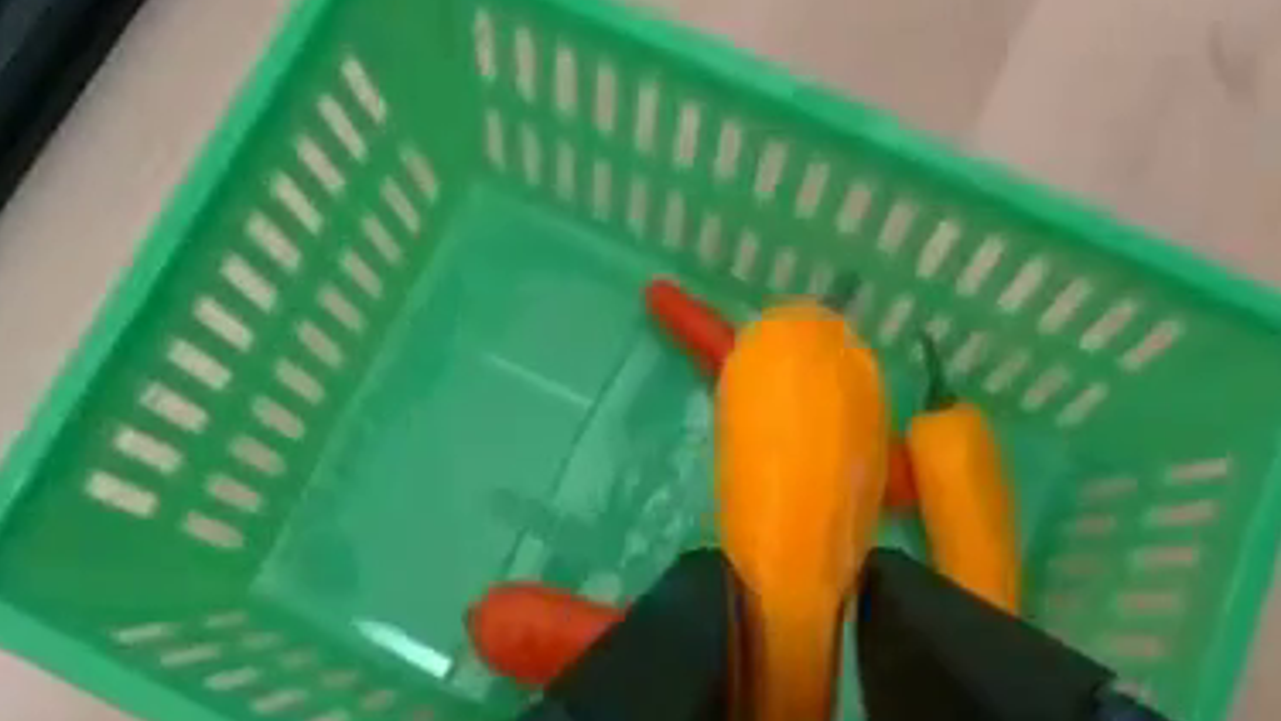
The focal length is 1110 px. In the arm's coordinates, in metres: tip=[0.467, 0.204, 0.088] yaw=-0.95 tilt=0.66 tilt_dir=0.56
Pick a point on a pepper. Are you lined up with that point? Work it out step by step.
Pepper: at (971, 534)
Spot straight below the gripper: (791, 621)
Gap right in the picture ≈ 0.038 m
Gap up in the picture ≈ 0.023 m
Picture right, in the arm's axes = (cos(yaw), sin(yaw)) = (cos(-0.95), sin(-0.95)) = (0.582, -0.813)
Picture up, in the arm's axes = (-sin(yaw), cos(yaw)) = (0.813, 0.582)
Move = gap right · picture right + gap up · picture up = 0.038 · (0.582, -0.813) + 0.023 · (0.813, 0.582) = (0.041, -0.018) m
Goal = tip + move = (0.467, 0.204) + (0.041, -0.018) = (0.508, 0.186) m
Length of the move = √(0.041² + (-0.018)²) = 0.045 m
Lined up (within 0.02 m)? 0.045 ≥ 0.02, so no
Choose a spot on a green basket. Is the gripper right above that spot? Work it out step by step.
Green basket: at (374, 418)
Spot straight below the gripper: (791, 621)
Gap right in the picture ≈ -0.063 m
Gap up in the picture ≈ 0.046 m
Picture right, in the arm's axes = (cos(yaw), sin(yaw)) = (cos(-0.95), sin(-0.95)) = (0.582, -0.813)
Picture up, in the arm's axes = (-sin(yaw), cos(yaw)) = (0.813, 0.582)
Move = gap right · picture right + gap up · picture up = -0.063 · (0.582, -0.813) + 0.046 · (0.813, 0.582) = (0.001, 0.078) m
Goal = tip + move = (0.467, 0.204) + (0.001, 0.078) = (0.468, 0.282) m
Length of the move = √(0.001² + 0.078²) = 0.078 m
Lined up (within 0.02 m)? 0.078 ≥ 0.02, so no
